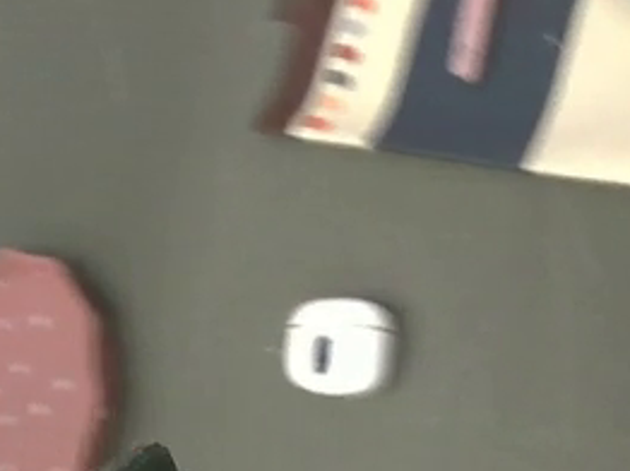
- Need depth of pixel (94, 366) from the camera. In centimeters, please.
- roughly 54.8 centimeters
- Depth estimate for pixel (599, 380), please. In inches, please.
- roughly 14.5 inches
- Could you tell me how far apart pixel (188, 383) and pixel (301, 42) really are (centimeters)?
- roughly 19.5 centimeters
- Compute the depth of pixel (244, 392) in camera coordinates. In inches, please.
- roughly 19.4 inches
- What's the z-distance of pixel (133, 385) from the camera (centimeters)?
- roughly 55.0 centimeters
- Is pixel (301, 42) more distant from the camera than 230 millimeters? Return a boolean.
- true
